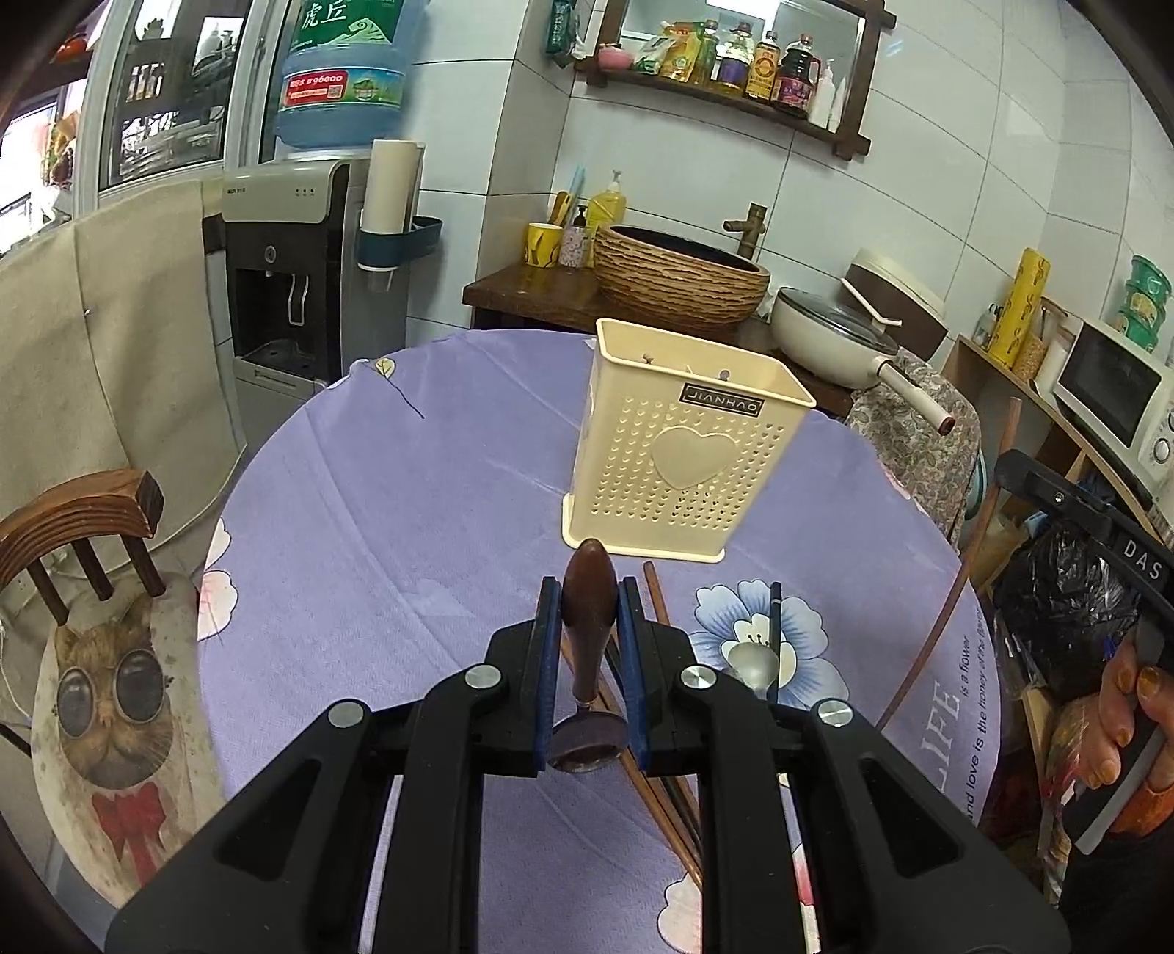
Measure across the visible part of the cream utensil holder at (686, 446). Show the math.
Real span ≈ 16.7 cm
Opposite edges: (668, 557), (710, 342)
Span in pixels = √((710 - 668)² + (557 - 342)²) = 219 px
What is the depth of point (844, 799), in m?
0.043
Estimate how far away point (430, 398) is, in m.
0.448
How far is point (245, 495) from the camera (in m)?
0.294
